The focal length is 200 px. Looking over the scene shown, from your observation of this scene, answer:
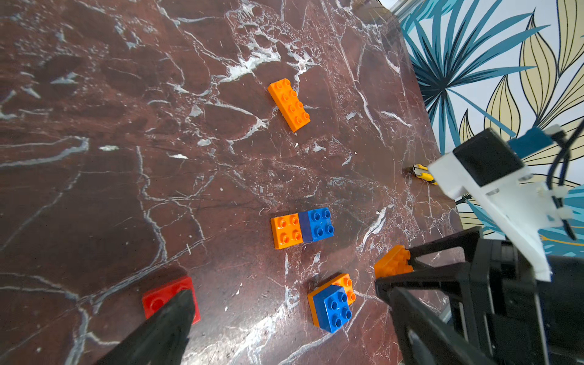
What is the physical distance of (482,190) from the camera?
5.63 inches

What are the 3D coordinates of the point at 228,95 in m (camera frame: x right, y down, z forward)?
(-0.072, -0.093, 0.236)

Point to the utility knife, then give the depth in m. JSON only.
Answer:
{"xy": [422, 172], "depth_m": 0.443}

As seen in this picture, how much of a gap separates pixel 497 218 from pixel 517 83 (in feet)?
1.820

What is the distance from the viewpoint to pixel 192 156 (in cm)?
19.8

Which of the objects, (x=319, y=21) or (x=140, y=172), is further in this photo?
(x=319, y=21)

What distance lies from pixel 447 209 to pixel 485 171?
1.491 ft

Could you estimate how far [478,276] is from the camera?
0.418ft

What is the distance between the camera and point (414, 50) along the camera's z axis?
2.053ft

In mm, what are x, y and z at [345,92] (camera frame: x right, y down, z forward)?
(101, -154, 374)

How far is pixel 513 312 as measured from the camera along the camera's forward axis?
0.381ft

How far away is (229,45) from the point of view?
0.828ft

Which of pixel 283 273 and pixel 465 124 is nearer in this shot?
pixel 283 273

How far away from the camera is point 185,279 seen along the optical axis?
0.158 m

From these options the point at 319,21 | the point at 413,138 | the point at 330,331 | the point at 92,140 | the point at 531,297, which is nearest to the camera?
the point at 531,297

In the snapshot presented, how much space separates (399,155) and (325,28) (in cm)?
27.9

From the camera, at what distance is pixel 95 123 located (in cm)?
16.3

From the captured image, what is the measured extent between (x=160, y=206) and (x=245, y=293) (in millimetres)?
109
